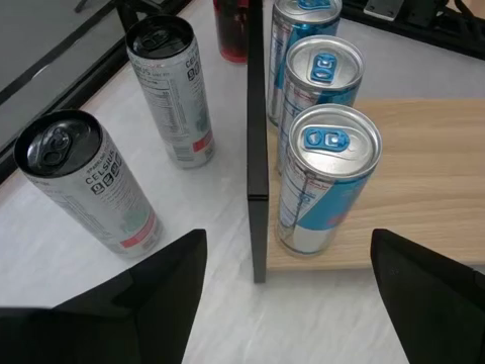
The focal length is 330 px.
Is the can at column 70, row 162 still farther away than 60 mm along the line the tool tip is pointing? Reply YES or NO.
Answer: YES
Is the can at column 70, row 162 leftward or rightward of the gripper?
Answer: The can at column 70, row 162 lies to the gripper's left.
